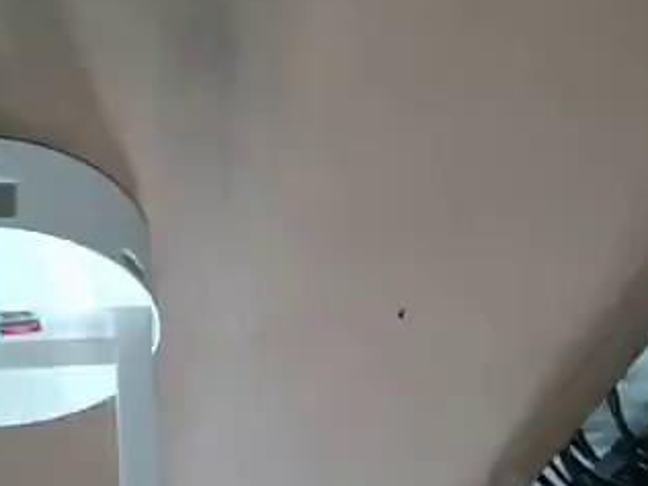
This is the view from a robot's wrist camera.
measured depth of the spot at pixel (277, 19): 22.8 centimeters
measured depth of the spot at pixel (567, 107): 28.3 centimeters
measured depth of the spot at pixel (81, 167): 24.7 centimeters
